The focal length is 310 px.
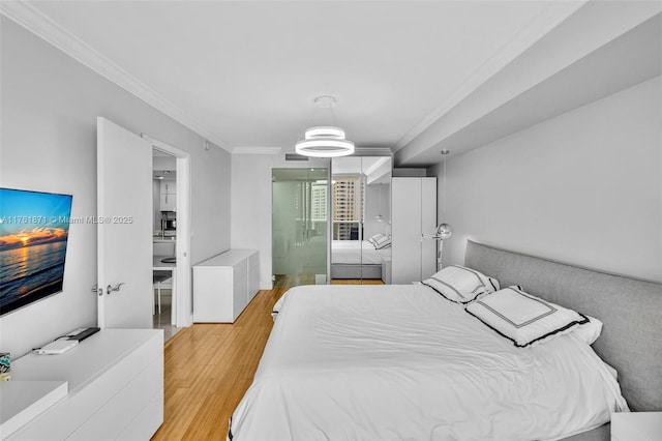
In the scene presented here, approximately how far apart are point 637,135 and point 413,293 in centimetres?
213

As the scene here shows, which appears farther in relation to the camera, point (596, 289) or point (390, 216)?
point (390, 216)

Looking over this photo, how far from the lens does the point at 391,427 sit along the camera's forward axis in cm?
162

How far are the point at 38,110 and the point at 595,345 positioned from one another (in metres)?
3.74

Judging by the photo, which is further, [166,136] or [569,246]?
[166,136]

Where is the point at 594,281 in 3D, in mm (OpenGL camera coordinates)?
(1724, -396, -2055)

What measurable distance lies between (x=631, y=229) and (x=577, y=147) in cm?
72

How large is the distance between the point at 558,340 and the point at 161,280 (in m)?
4.37

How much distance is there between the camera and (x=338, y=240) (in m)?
5.43

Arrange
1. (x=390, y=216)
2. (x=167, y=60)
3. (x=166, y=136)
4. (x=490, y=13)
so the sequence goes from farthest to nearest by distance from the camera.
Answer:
(x=390, y=216) > (x=166, y=136) > (x=167, y=60) > (x=490, y=13)

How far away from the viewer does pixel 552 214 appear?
2.56 metres

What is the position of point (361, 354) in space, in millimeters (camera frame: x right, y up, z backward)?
(187, -819, -1919)

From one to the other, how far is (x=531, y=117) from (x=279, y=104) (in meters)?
2.33

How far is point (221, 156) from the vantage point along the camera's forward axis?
17.3 ft

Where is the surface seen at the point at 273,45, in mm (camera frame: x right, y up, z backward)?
(-387, 1183, -2117)

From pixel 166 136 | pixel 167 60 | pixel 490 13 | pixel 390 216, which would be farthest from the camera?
pixel 390 216

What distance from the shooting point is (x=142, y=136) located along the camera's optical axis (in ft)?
9.76

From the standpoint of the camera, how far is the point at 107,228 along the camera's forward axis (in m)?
2.24

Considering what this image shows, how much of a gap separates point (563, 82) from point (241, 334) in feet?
12.7

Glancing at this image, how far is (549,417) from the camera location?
1.69 m

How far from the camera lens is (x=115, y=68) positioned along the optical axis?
8.03ft

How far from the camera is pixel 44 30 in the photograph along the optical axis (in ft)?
6.16

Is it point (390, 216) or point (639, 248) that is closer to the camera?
point (639, 248)
